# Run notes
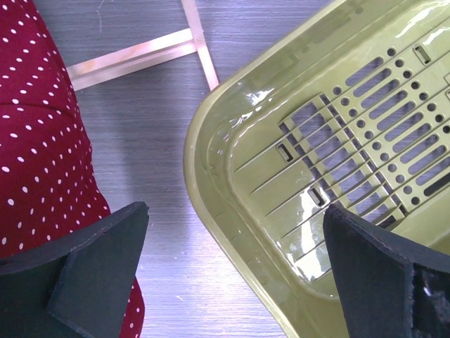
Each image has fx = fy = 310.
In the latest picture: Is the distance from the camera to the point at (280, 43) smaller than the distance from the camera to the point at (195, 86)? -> Yes.
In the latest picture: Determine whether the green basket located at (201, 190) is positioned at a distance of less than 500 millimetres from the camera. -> Yes.
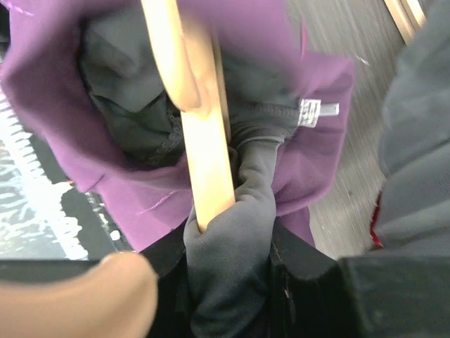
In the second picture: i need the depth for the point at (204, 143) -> 99 millimetres.
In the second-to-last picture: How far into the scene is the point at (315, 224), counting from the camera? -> 354 millimetres.
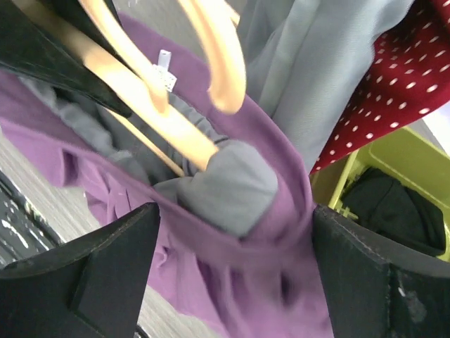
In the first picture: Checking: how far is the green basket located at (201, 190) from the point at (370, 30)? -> 273 millimetres.
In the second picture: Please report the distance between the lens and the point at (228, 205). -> 101 millimetres.
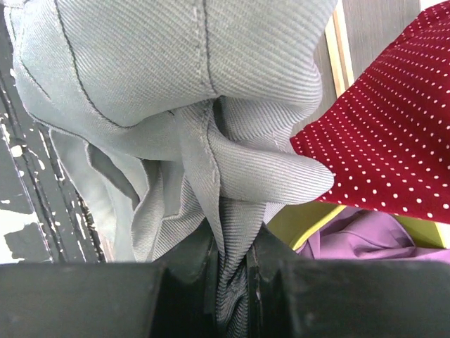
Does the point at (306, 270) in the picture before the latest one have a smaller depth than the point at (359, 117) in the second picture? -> Yes.
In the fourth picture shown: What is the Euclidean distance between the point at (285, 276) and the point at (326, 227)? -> 529 millimetres.
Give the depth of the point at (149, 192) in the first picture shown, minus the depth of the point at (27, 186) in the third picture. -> -71 millimetres.
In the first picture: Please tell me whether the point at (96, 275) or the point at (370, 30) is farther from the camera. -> The point at (370, 30).
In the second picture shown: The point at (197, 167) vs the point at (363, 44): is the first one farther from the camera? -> No.
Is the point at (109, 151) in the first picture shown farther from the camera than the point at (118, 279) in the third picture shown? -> Yes.
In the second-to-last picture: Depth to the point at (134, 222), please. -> 117 millimetres.
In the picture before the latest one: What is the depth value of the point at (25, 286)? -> 59 millimetres.
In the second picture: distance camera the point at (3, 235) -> 441 millimetres.
